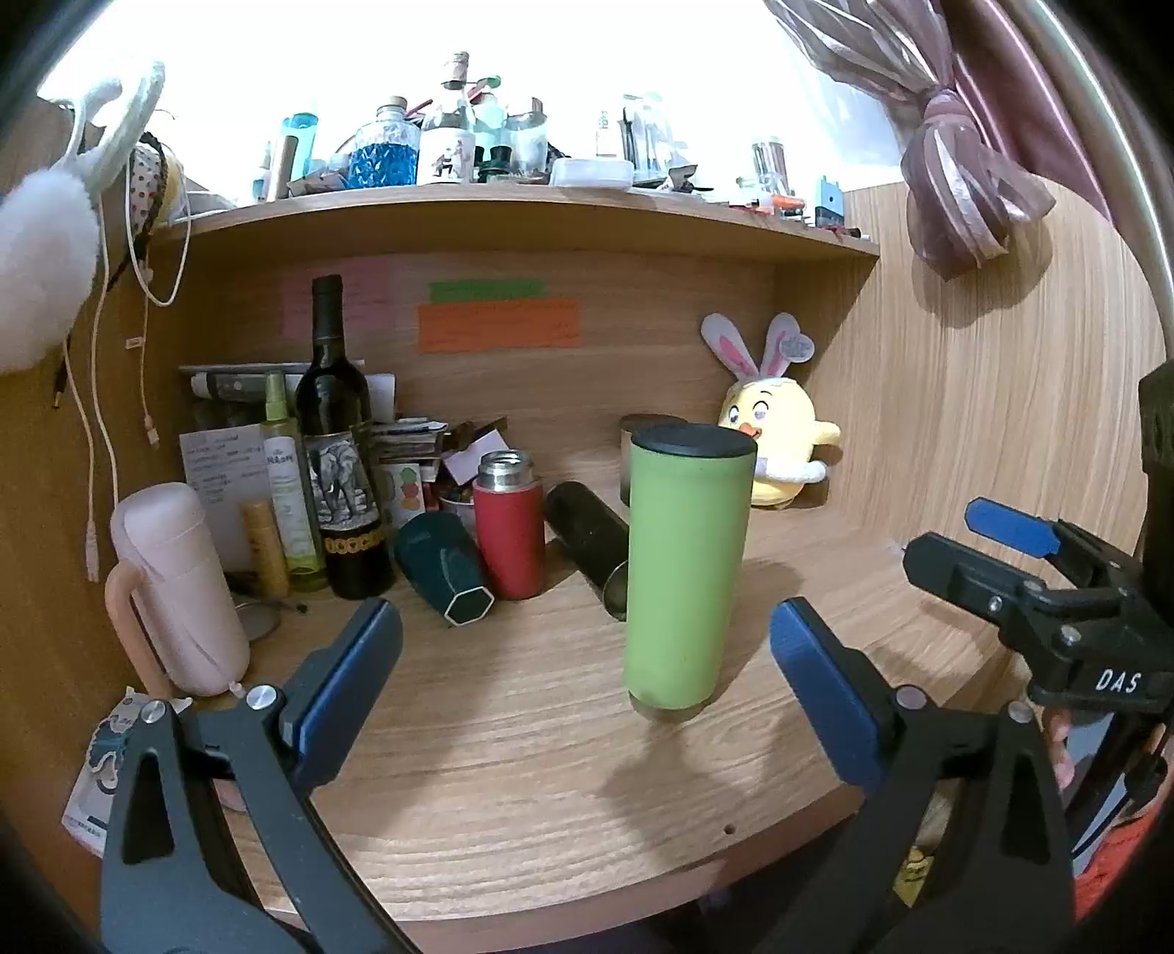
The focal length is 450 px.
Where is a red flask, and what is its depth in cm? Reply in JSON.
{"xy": [511, 525], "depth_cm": 37.1}
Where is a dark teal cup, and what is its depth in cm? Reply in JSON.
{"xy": [441, 573], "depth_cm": 34.8}
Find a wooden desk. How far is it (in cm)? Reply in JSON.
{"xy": [514, 793], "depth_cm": 20.3}
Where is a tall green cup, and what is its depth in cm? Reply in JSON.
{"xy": [687, 569], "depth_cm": 21.7}
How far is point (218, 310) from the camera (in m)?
0.38
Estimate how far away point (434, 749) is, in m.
0.23
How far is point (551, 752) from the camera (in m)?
0.23
